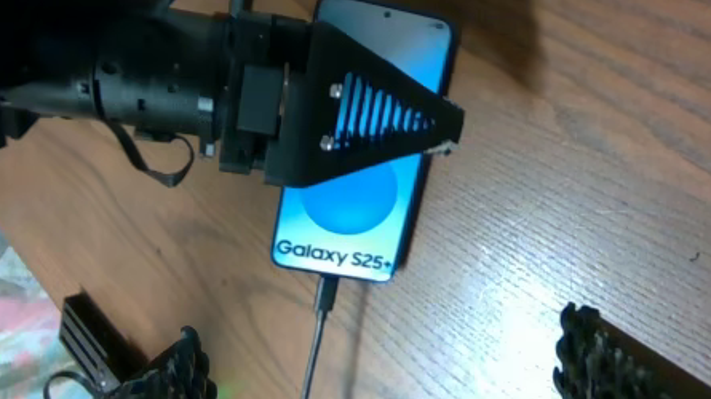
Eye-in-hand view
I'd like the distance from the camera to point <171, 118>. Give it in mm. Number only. 220
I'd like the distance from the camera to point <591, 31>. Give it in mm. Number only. 236
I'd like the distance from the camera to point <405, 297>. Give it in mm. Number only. 324
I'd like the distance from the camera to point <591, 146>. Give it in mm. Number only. 243
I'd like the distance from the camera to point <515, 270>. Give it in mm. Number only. 277
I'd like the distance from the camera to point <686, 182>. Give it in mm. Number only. 221
